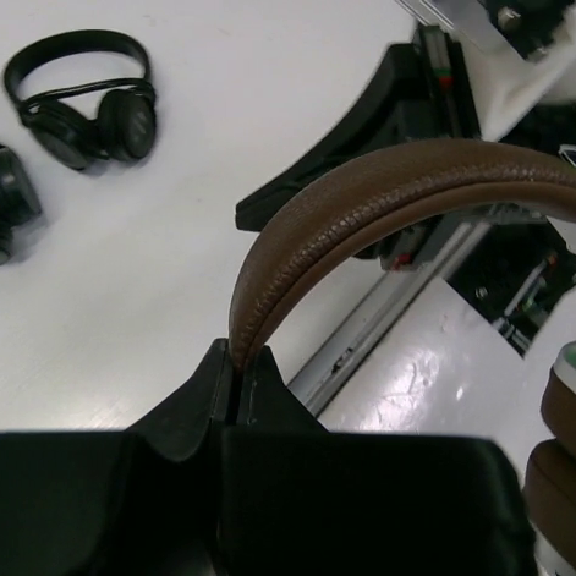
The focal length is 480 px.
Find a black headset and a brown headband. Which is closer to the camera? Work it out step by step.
Black headset: at (120, 135), depth ~ 45.6 cm
Brown headband: at (391, 188), depth ~ 10.6 cm
Comparison: 10.6 < 45.6
Answer: brown headband
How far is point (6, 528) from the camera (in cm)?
3.0
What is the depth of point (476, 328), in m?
0.520
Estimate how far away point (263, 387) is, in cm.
10.3
